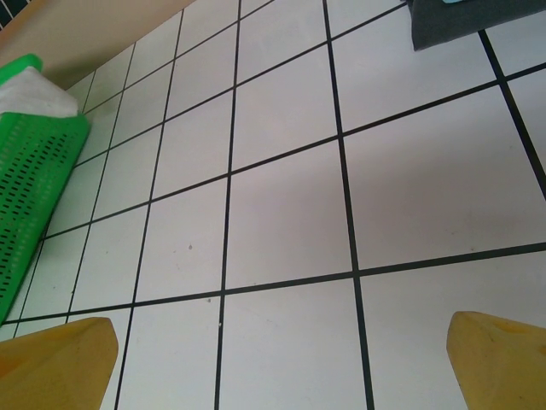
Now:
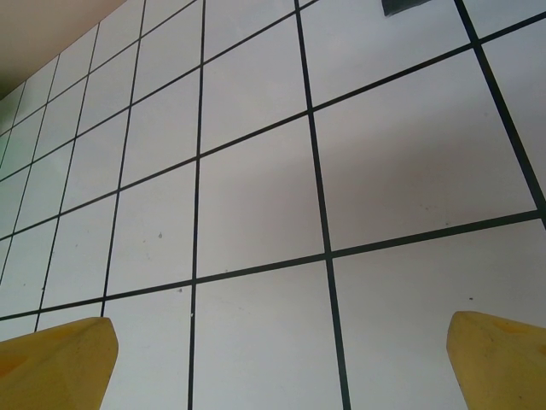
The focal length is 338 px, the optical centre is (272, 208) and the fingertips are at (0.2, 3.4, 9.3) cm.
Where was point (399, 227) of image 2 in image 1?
[425, 250]
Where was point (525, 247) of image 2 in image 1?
out of view
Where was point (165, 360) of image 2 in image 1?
[192, 368]
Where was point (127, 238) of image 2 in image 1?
[157, 248]
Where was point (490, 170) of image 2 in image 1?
[514, 200]
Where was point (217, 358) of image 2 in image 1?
[245, 367]
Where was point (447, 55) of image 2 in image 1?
[473, 90]
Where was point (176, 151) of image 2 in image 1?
[207, 167]
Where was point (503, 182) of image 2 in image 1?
[528, 212]
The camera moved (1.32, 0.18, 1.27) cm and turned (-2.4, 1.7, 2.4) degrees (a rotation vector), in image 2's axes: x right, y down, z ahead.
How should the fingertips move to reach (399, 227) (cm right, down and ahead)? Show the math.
In image 1: (425, 250)
Lens distortion: small
With the camera's turn undone = (425, 250) rotated by (2.4, -1.7, -2.4) degrees = (414, 229)
Parallax in x = 414 - 399 = 15 px
Pixels from centre = 414 - 272 = 142 px
Depth = (focal length * move right - pixels from centre * move ahead) / parallax = (338 * 1.32 - 142 * 1.27) / 15 = (446.16 - 180.34) / 15 = 265.82 / 15 = 17.7 cm
Right of the camera = (x - centre x) * depth / focal length = (399 - 272) * 17.7 / 338 = 6.7 cm
Down from the camera = (y - centre y) * depth / focal length = (227 - 208) * 17.7 / 338 = 1.0 cm
Offset = (right, down, depth) - fingertips = (6.7, 1.0, 17.7) - (0.2, 3.4, 9.3) = (6.5, -2.4, 8.4) cm
Between the fingers? no
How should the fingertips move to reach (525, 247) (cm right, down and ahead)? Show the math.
In image 1: out of view, so can't triangulate
Depth by eye ≈ 14.3 cm
Right of the camera = (x - centre x) * depth / focal length = (525 - 272) * 14.3 / 338 = 10.7 cm
Down from the camera = (y - centre y) * depth / focal length = (247 - 208) * 14.3 / 338 = 1.7 cm
Offset = (right, down, depth) - fingertips = (10.7, 1.7, 14.3) - (0.2, 3.4, 9.3) = (10.5, -1.7, 5.0) cm
Between the fingers? no
